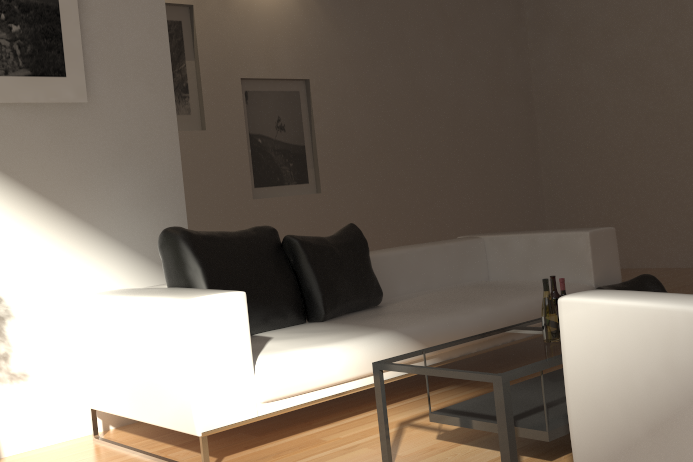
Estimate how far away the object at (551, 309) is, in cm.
361.9
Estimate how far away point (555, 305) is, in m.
3.77
